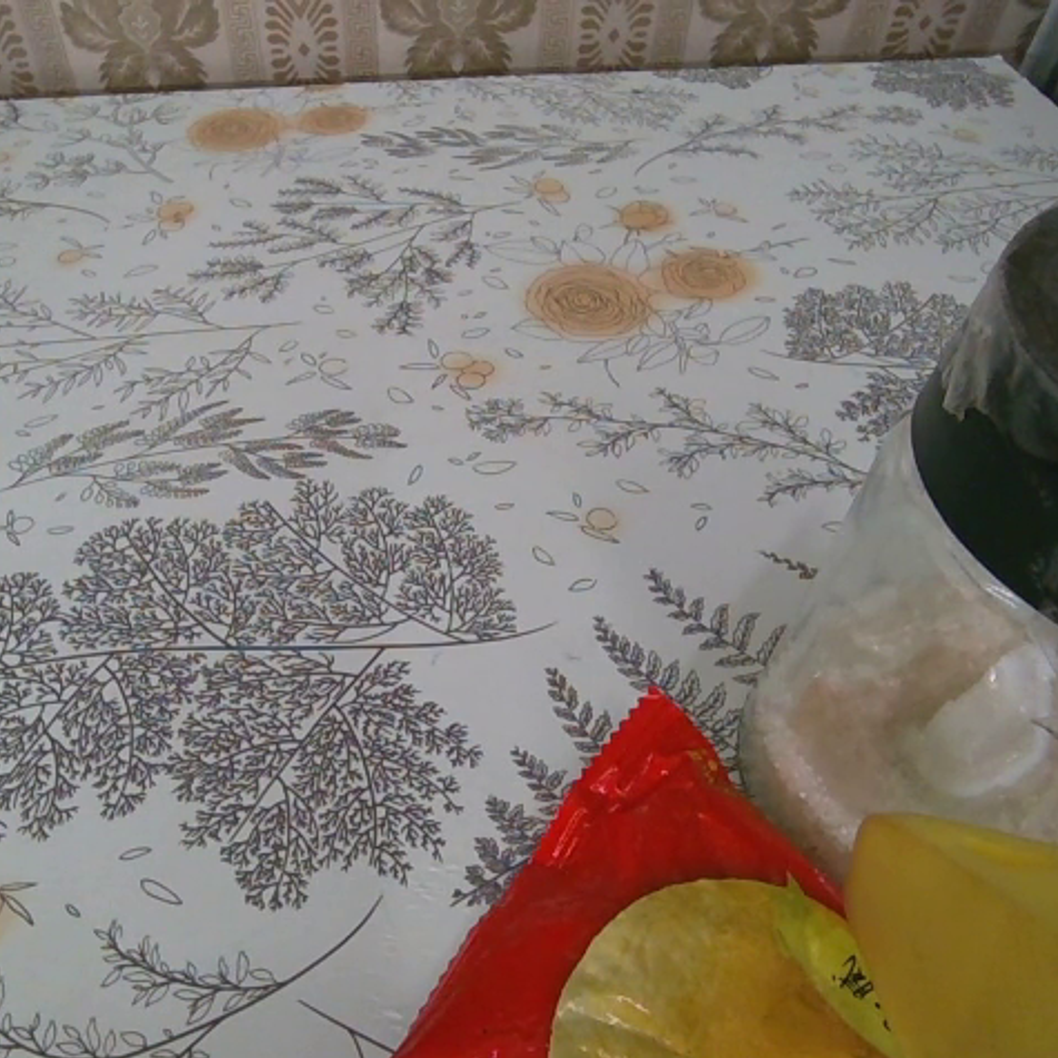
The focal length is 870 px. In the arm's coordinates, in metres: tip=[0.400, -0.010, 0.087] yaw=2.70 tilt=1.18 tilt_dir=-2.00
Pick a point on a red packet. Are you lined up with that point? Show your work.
Red packet: pixel (667, 869)
Where the gripper would land if it went straight down: (427, 1012)
Offset right in the image ≈ 0.041 m
Offset up in the image ≈ 0.019 m
Image right, in the arm's axes = (cos(yaw), sin(yaw)) = (cos(2.70), sin(2.70)) = (-0.904, 0.427)
Image up, in the arm's axes = (-sin(yaw), cos(yaw)) = (-0.427, -0.904)
Move = offset right × image right + offset up × image up = 0.041 × (-0.904, 0.427) + 0.019 × (-0.427, -0.904) = (-0.045, 0.000) m
New position = tip + move = (0.400, -0.010) + (-0.045, 0.000) = (0.355, -0.010) m
Length of the move = √((-0.045)² + 0.000²) = 0.045 m
Lined up (within 0.02 m)? 0.045 ≥ 0.02, so no
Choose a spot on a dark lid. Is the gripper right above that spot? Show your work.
Dark lid: pixel (1036, 479)
Where the gripper would land if it went straight down: (427, 1012)
Offset right in the image ≈ 0.069 m
Offset up in the image ≈ 0.030 m
Image right, in the arm's axes = (cos(yaw), sin(yaw)) = (cos(2.70), sin(2.70)) = (-0.904, 0.427)
Image up, in the arm's axes = (-sin(yaw), cos(yaw)) = (-0.427, -0.904)
Move = offset right × image right + offset up × image up = 0.069 × (-0.904, 0.427) + 0.030 × (-0.427, -0.904) = (-0.075, 0.002) m
New position = tip + move = (0.400, -0.010) + (-0.075, 0.002) = (0.325, -0.008) m
Length of the move = √((-0.075)² + 0.002²) = 0.075 m
Lined up (within 0.02 m)? 0.075 ≥ 0.02, so no
